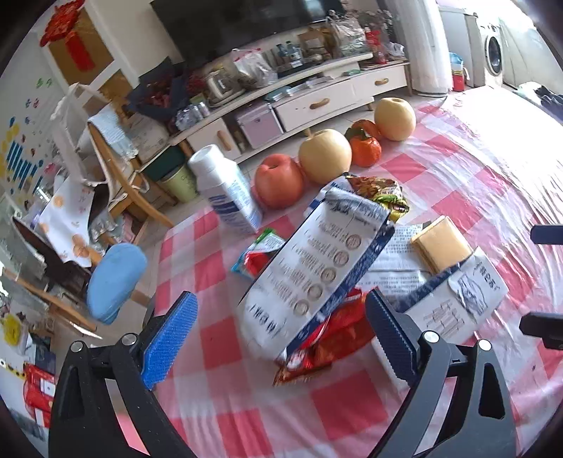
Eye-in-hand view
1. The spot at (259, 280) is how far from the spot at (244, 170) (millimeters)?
1292 millimetres
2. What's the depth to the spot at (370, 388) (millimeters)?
141 millimetres
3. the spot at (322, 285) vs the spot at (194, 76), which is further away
the spot at (194, 76)
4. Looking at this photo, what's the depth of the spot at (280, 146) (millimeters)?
1370 millimetres
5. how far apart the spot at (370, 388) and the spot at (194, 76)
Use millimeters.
1604 millimetres
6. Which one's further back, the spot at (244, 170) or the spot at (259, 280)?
the spot at (244, 170)
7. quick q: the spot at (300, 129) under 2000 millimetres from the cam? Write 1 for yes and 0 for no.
1
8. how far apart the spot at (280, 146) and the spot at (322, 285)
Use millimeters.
1375 millimetres
